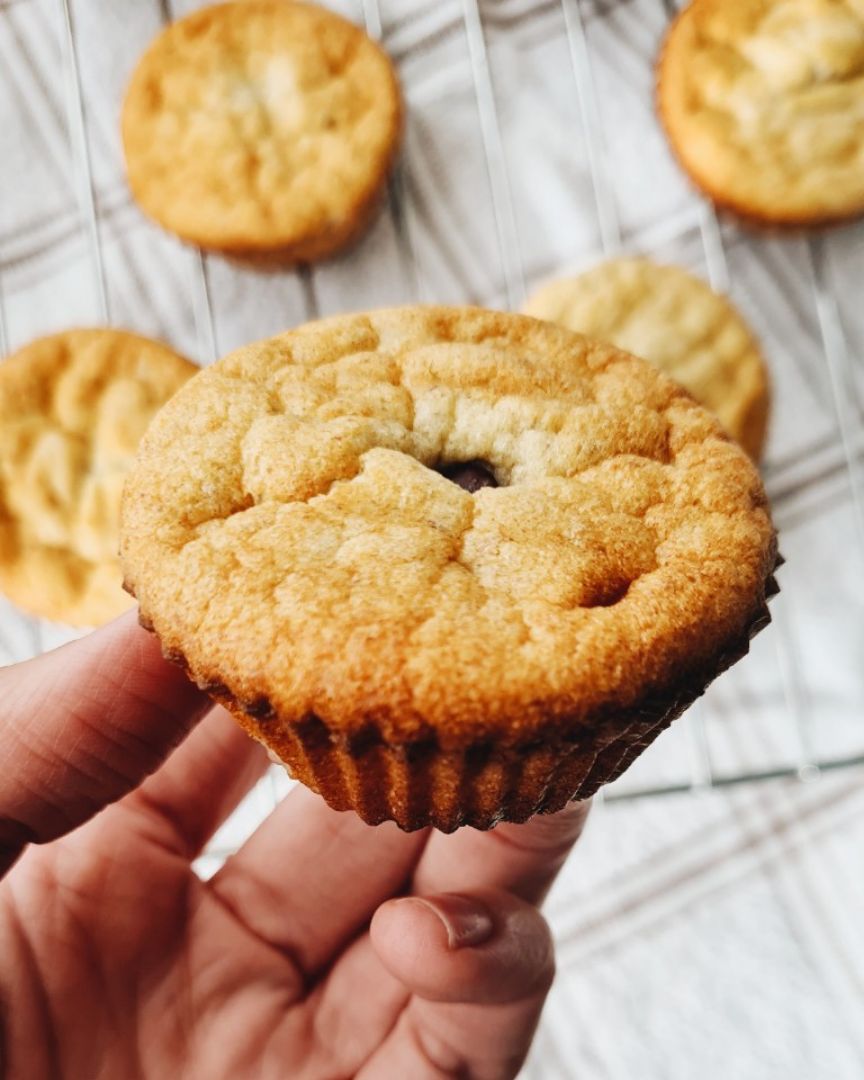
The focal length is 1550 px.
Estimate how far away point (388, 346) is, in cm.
26.9
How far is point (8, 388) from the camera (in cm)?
38.1
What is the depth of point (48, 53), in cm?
43.0
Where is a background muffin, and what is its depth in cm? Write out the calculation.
Position in the image: (670, 334)
Edge pixels: (568, 278), (769, 399)
Apparent size = √((769 − 568)² + (399 − 278)²) = 235 px
Real size ≈ 5.8 cm
Depth = focal length × real size ÷ apparent size = 1550 × 5.8 ÷ 235 = 38.3 cm
